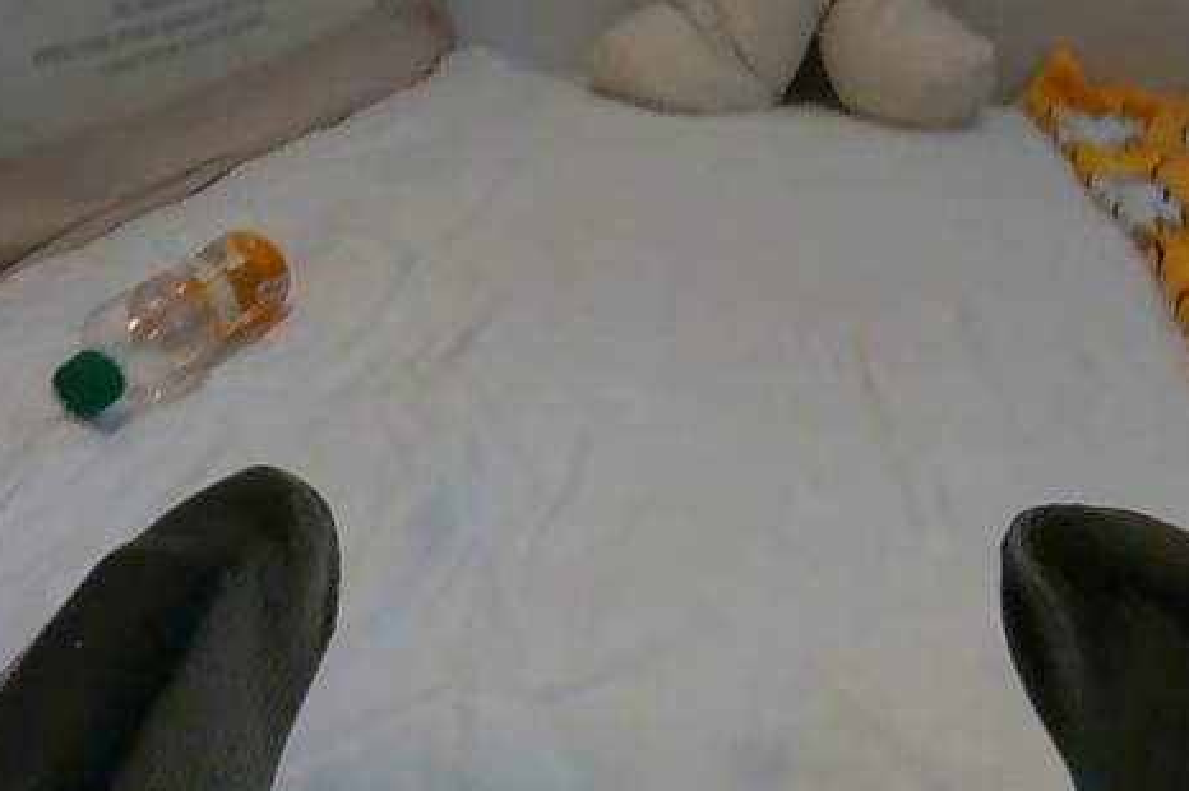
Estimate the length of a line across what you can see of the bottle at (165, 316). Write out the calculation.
Physical size ≈ 6.3 cm
Edge pixels: (146, 282), (201, 380)
Size in the image = sqrt((201 - 146)^2 + (380 - 282)^2) = 112 px
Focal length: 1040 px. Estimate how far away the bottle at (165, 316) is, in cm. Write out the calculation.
Distance from the camera = focal length * physical size / size in the image = 1040 * 6.3 / 112 = 58.5 cm
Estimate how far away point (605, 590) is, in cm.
43.9
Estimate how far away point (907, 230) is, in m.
0.846
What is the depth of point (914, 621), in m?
0.430
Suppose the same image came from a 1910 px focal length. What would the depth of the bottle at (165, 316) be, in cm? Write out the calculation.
Distance from the camera = focal length * physical size / size in the image = 1910 * 6.3 / 112 = 107.4 cm
